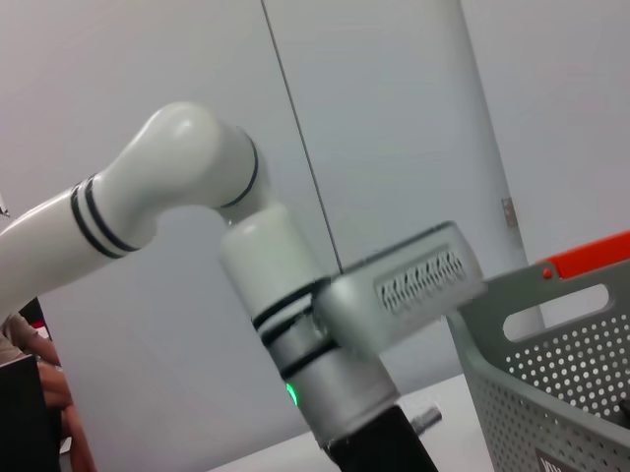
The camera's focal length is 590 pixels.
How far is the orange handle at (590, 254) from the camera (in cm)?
56.7
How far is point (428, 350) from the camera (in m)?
0.880
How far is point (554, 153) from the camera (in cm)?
75.8
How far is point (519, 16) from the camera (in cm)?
74.6
